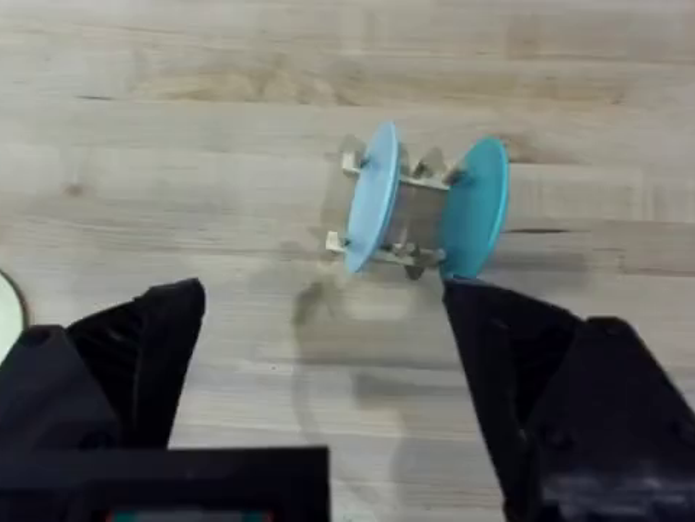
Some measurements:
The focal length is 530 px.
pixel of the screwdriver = not visible
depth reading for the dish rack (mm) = 460
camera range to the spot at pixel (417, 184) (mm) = 452
